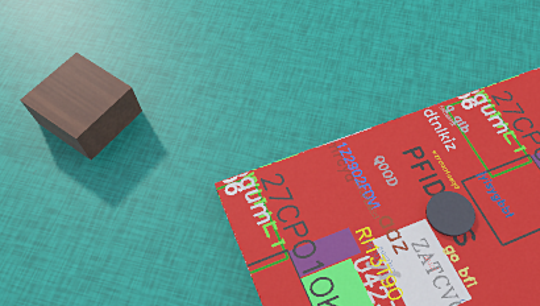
Query: Nearer to camera: the block at (x=83, y=104), or the book at (x=486, y=292)?
Result: The book, it seems.
Query: Find which of the coin at (x=451, y=214) and pixel (x=236, y=3) lies farther from the camera.
Result: Pixel (x=236, y=3) lies farther out.
Query: What's the distance to pixel (x=189, y=137) from the camera position?
Result: Maybe 284 millimetres.
Query: Range to pixel (x=221, y=99)?
Result: About 297 millimetres.
Query: For this image, determine the depth of pixel (x=507, y=108).
Result: It's 274 millimetres away.
Query: Please compute the straight-line distance between the book at (x=486, y=292) and the coin at (x=451, y=214).
Result: About 41 millimetres apart.
Query: For this image, determine the depth of pixel (x=30, y=145).
Result: Roughly 285 millimetres from the viewpoint.
